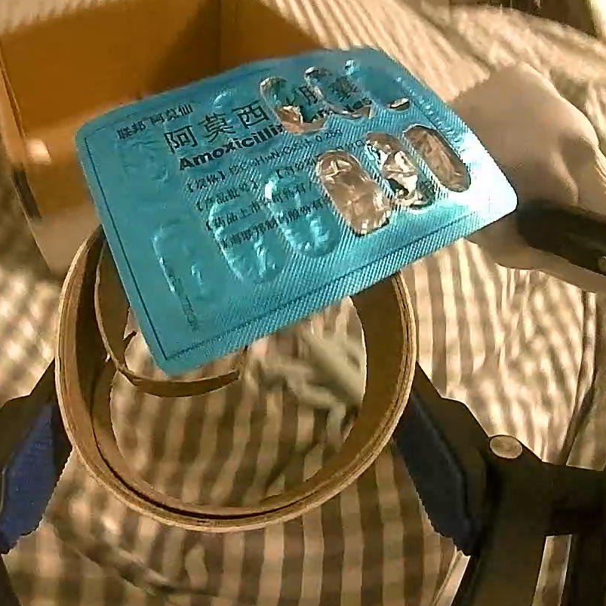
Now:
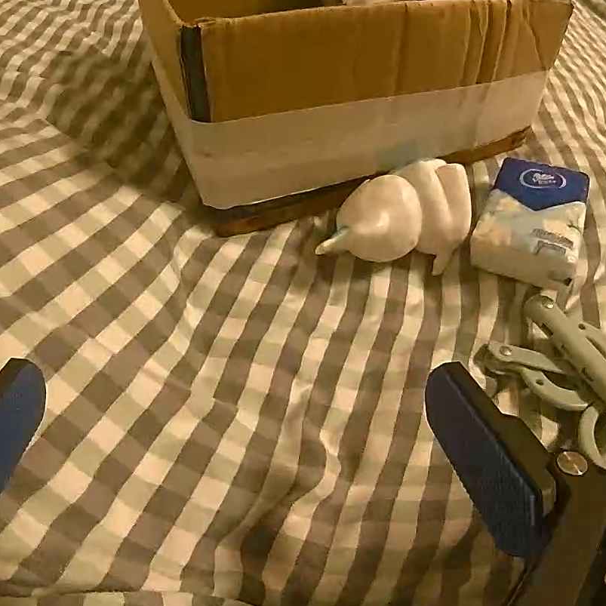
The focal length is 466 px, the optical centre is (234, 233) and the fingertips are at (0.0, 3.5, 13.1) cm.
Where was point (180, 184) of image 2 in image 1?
[34, 250]
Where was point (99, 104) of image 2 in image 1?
out of view
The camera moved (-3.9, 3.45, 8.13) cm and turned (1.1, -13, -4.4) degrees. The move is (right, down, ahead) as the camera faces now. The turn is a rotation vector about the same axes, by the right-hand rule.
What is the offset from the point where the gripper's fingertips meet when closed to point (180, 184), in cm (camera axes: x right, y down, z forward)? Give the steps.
Match in image 1: (34, 250)
Lens distortion: noticeable, but triangulation still works here
With the camera's turn undone = (34, 250) rotated by (-1.1, 13, 4.4) degrees = (149, 247)
Shift in y = 247 − 184 = 63 px
Pixels from centre = 247 − 233 = 14 px
Depth = (focal length × move down − pixels from centre × move ahead) / shift = (466 × 3.45 − 14 × 8.13) / 63 = (1607.7 − 113.82) / 63 = 1493.88 / 63 = 23.7 cm
Right of the camera = (x − centre x) × depth / focal length = (180 − 234) × 23.7 / 466 = -2.7 cm
Down from the camera = (y − centre y) × depth / focal length = (184 − 233) × 23.7 / 466 = -2.5 cm
Offset = (right, down, depth) − fingertips = (-2.7, -2.5, 23.7) − (0.0, 3.5, 13.1) = (-2.7, -6.0, 10.6) cm
Between the fingers? no
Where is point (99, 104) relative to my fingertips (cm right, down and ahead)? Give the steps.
Match in image 1: out of view, so can't triangulate
Depth ≈ 28.0 cm
Right of the camera ≈ -8.6 cm
Down from the camera ≈ -8.2 cm
Offset = (right, down, depth) − fingertips = (-8.6, -8.2, 28.0) − (0.0, 3.5, 13.1) = (-8.6, -11.7, 14.9) cm
Between the fingers? no
